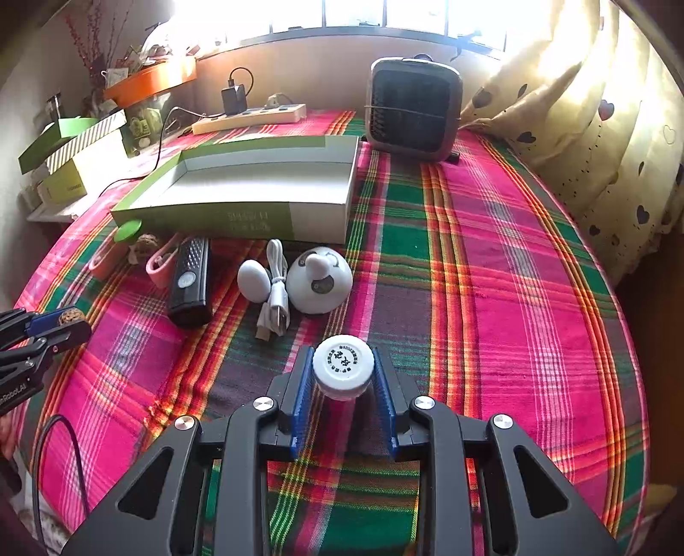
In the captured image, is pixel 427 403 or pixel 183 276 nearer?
pixel 427 403

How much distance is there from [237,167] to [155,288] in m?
0.19

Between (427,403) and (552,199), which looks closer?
(427,403)

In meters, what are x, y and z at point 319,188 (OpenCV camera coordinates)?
(-0.020, -0.095, 0.243)

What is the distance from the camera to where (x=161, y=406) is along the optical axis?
112mm

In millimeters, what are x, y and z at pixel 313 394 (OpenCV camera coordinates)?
(-13, 53, 123)

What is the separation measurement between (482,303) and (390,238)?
0.275 ft

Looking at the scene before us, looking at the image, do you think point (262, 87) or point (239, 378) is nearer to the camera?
point (239, 378)

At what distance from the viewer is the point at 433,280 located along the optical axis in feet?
0.56

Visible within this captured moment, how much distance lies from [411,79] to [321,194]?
0.18m

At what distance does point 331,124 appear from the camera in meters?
0.41

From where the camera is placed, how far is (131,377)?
0.396ft

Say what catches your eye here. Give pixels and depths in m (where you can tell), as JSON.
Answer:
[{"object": "walnut", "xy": [72, 317]}, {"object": "white cap", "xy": [343, 368], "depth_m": 0.107}]

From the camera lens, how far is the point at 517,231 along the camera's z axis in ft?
0.69

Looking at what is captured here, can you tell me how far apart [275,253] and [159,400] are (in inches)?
4.48

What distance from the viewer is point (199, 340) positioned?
0.463 feet

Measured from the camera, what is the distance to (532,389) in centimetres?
11.6

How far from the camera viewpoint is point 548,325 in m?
0.14
